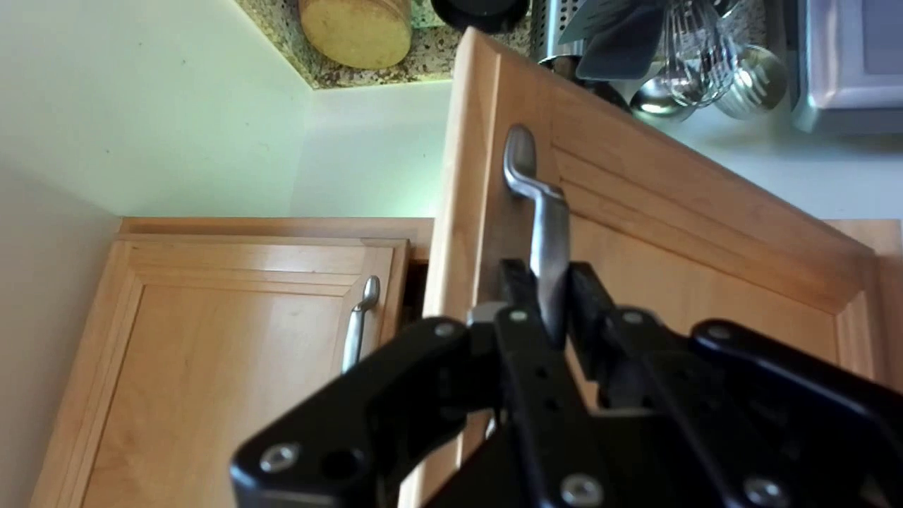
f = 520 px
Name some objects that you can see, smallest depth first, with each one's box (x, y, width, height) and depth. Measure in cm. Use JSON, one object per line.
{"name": "gray plastic appliance", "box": [793, 0, 110, 134], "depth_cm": 58.3}
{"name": "metal slotted spoon", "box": [715, 45, 73, 75], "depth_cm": 61.6}
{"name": "metal whisk", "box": [662, 0, 75, 107], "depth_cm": 63.0}
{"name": "metal ladle", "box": [630, 61, 72, 64], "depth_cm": 66.8}
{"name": "wooden round container", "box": [299, 0, 112, 69], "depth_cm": 85.8}

